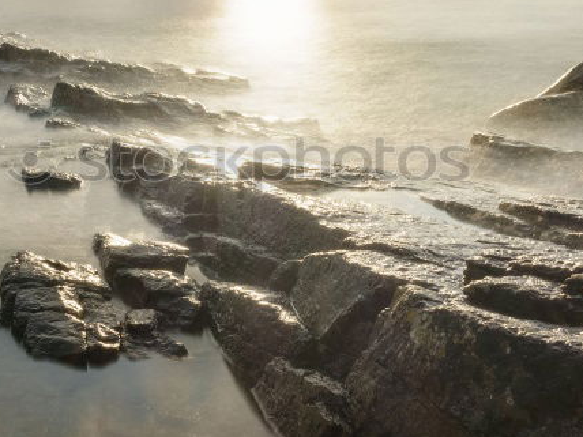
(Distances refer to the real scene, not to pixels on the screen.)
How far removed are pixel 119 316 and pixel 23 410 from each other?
2.23 metres

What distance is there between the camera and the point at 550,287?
6.76 m

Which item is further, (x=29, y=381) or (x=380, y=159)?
(x=380, y=159)

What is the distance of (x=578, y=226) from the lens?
10027 mm

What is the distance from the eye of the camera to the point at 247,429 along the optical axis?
753 centimetres

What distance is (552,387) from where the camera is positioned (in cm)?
563

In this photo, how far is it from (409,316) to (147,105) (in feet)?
72.1

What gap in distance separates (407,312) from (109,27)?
251 ft

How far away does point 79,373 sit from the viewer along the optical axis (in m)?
8.09

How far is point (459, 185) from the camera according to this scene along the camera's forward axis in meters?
14.6

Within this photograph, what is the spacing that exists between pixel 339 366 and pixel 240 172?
7.87 m

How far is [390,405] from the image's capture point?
21.4 ft

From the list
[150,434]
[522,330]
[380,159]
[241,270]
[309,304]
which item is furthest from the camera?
[380,159]

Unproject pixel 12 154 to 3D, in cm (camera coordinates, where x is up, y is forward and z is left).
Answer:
(187, 1937, 817)

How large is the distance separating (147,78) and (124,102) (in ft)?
37.3

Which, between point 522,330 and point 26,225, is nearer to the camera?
point 522,330

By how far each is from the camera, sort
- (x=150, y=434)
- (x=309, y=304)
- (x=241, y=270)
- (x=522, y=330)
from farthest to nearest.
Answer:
(x=241, y=270), (x=309, y=304), (x=150, y=434), (x=522, y=330)

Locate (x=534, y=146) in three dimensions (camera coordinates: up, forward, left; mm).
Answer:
(2126, 20261, -6958)

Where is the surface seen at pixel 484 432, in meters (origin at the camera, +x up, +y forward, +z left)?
(-1.72, 5.85, -1.54)

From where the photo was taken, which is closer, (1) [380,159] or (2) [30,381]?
(2) [30,381]

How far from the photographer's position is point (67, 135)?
22.5m

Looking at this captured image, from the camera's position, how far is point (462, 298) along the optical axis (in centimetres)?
686

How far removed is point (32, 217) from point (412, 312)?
9448 millimetres
